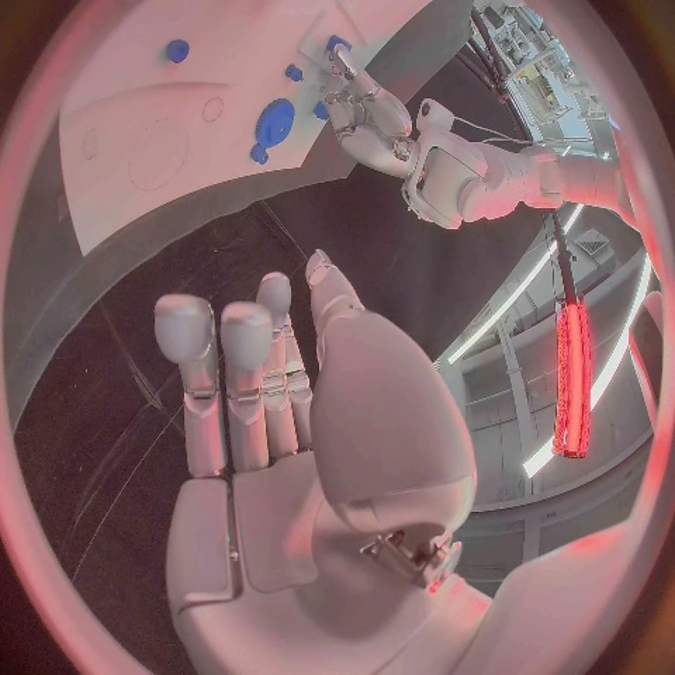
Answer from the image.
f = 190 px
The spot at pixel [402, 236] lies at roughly 92 cm from the camera.
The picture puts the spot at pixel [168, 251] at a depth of 58 cm.
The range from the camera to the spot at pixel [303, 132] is 26 cm.
